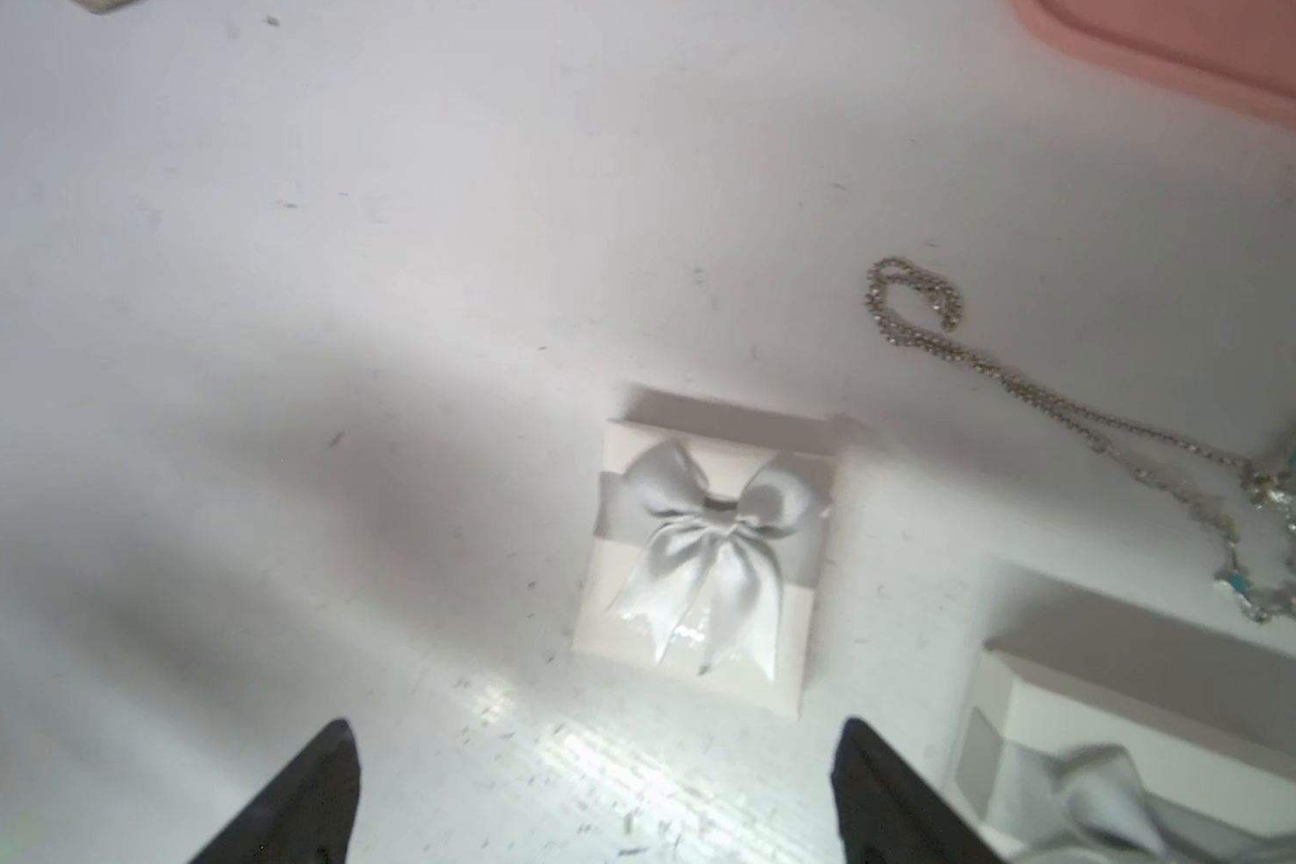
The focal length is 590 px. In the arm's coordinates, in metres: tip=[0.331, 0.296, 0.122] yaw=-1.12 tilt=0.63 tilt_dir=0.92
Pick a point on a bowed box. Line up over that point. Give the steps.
Bowed box: pixel (707, 560)
Spot straight below the gripper: (691, 620)
Error right in the picture ≈ 0.005 m
Error up in the picture ≈ 0.018 m
Picture right, in the arm's axes = (cos(yaw), sin(yaw)) = (cos(-1.12), sin(-1.12)) = (0.436, -0.900)
Picture up, in the arm's axes = (-sin(yaw), cos(yaw)) = (0.900, 0.436)
Move = error right × picture right + error up × picture up = 0.005 × (0.436, -0.900) + 0.018 × (0.900, 0.436) = (0.018, 0.003) m
New position = tip + move = (0.331, 0.296) + (0.018, 0.003) = (0.349, 0.299) m
Distance to move = √(0.018² + 0.003²) = 0.018 m
Lined up before the move (within 0.02 m)? 0.018 < 0.02, so yes
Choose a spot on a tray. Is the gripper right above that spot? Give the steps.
Tray: pixel (1256, 19)
Spot straight below the gripper: (691, 620)
Error right in the picture ≈ 0.154 m
Error up in the picture ≈ 0.161 m
Picture right, in the arm's axes = (cos(yaw), sin(yaw)) = (cos(-1.12), sin(-1.12)) = (0.436, -0.900)
Picture up, in the arm's axes = (-sin(yaw), cos(yaw)) = (0.900, 0.436)
Move = error right × picture right + error up × picture up = 0.154 × (0.436, -0.900) + 0.161 × (0.900, 0.436) = (0.212, -0.068) m
New position = tip + move = (0.331, 0.296) + (0.212, -0.068) = (0.543, 0.228) m
Distance to move = √(0.212² + (-0.068)²) = 0.223 m
Lined up (within 0.02 m)? 0.223 ≥ 0.02, so no
